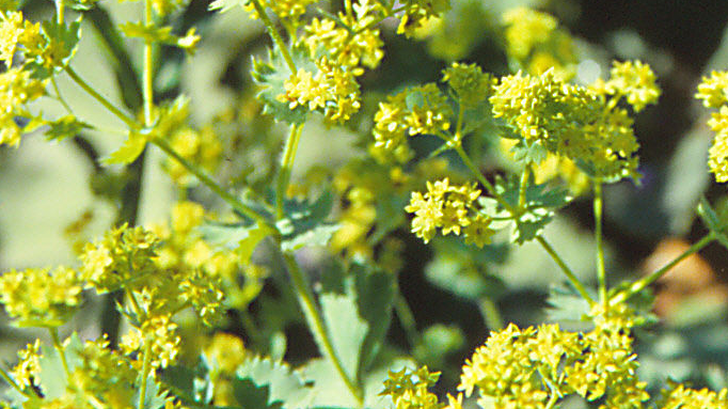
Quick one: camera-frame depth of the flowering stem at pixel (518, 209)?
About 23.7 cm.
